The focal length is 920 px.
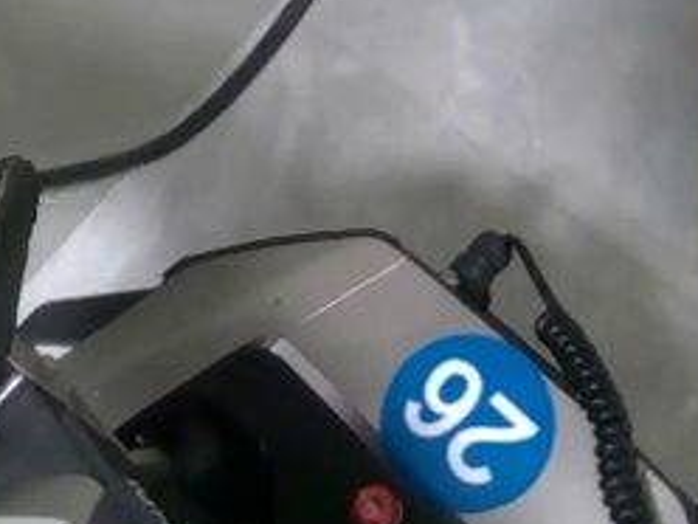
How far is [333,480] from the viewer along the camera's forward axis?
562 millimetres

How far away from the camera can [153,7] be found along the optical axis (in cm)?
80.0

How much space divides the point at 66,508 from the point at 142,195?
60.4cm

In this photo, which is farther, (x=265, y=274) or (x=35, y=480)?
(x=265, y=274)

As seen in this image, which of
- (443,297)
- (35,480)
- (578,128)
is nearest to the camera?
(35,480)

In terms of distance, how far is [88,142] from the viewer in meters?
0.86

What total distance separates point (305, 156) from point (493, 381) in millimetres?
402

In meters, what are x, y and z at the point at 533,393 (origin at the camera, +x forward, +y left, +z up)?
(0.538, -0.106, -0.075)

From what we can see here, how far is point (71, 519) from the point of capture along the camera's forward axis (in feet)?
1.22

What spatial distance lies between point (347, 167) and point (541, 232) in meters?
0.20

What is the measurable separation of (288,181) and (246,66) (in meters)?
0.13

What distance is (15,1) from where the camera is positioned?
0.71m

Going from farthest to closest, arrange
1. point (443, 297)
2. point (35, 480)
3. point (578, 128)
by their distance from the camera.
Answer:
point (578, 128)
point (443, 297)
point (35, 480)

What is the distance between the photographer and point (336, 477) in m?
0.56

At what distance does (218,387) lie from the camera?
60.3 centimetres

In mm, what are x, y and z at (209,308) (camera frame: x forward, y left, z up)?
(621, 94, -31)

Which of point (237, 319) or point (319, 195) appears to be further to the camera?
point (319, 195)

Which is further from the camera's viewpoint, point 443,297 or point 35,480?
point 443,297

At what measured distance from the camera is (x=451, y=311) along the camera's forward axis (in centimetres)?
56.5

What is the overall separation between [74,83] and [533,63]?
0.41 m

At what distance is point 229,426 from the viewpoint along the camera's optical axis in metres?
0.59

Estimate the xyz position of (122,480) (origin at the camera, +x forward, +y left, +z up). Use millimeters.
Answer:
(376, 92, -88)

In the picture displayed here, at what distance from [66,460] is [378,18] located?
2.015 feet
